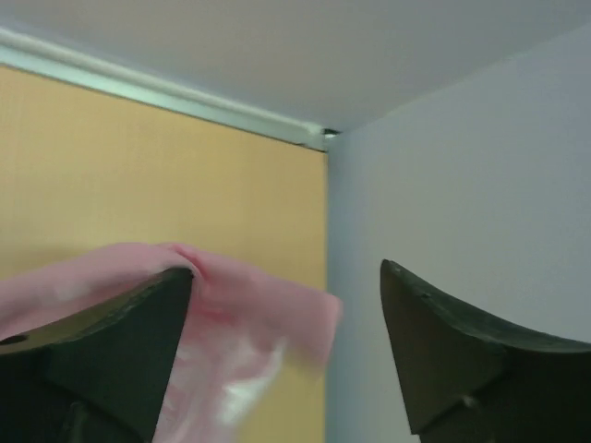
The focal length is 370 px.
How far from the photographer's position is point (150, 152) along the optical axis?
13.58 inches

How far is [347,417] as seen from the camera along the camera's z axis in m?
0.40

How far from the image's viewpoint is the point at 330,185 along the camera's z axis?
1.552ft

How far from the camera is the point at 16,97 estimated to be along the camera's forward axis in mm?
287

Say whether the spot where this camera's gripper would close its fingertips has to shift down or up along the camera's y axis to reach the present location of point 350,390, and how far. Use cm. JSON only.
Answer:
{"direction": "down", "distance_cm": 16.6}

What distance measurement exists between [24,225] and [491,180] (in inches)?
14.75

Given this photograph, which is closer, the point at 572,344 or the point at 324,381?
the point at 572,344

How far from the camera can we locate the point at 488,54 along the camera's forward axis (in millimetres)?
309

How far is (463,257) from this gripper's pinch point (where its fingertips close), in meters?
0.23

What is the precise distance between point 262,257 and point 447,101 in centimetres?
24.4

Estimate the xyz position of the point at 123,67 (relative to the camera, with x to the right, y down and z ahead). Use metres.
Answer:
(-0.163, -0.146, 0.338)

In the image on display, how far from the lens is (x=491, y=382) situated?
0.213ft

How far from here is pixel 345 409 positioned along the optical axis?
0.41 m

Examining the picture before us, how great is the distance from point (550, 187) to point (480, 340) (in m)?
0.26

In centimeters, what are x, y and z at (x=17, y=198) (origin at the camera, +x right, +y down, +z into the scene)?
(-21.4, -1.9, 27.5)

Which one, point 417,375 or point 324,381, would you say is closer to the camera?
point 417,375

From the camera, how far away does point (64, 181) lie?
0.30 metres

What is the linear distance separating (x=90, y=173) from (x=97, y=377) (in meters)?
0.28

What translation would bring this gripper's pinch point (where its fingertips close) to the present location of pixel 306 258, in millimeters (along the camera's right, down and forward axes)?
(16, 22, 288)

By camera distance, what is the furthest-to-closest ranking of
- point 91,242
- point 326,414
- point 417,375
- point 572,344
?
point 326,414, point 91,242, point 417,375, point 572,344

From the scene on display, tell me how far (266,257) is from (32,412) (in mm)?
341

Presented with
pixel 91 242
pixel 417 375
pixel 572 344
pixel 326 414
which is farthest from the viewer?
pixel 326 414

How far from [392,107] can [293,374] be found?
31.5 centimetres

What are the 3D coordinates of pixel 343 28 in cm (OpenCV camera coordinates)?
(3.7, -15.5, 28.7)

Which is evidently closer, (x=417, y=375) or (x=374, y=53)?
(x=417, y=375)

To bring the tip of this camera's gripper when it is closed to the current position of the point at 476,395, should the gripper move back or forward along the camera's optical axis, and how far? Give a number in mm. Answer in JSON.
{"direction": "back", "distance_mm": 78}

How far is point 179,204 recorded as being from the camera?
353 mm
